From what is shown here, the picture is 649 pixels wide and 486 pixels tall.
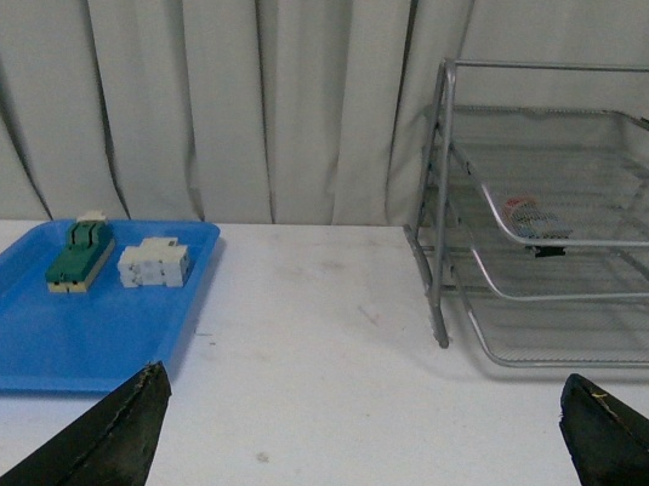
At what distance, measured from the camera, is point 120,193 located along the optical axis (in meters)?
0.717

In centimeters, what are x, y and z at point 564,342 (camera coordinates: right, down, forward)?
(25.9, 10.8, 52.2)

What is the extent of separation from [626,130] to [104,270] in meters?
0.711

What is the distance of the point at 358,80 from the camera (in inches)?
24.50

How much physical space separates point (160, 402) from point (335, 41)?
1.930 feet

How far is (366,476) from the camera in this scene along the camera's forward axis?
371mm

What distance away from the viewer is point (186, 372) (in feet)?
1.530

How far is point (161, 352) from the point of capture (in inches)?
17.63

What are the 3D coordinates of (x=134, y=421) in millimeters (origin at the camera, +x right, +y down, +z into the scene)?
(-33, 31, 81)

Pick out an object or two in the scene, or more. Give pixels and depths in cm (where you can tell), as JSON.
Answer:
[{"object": "green block", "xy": [78, 262], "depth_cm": 57.8}, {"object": "tray", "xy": [35, 335], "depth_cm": 51.0}, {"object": "rack", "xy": [568, 224]}, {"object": "white block", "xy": [153, 264], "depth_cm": 57.5}]

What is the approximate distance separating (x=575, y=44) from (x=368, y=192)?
0.316 metres

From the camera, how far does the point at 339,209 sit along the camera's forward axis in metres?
0.727

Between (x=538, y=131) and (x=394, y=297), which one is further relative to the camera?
(x=538, y=131)

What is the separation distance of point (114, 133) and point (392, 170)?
0.385m

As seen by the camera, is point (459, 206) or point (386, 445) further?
point (459, 206)

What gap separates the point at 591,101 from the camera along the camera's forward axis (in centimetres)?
65.1

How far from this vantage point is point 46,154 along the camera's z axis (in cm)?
67.1

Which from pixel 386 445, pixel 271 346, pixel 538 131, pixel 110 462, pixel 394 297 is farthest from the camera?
pixel 538 131
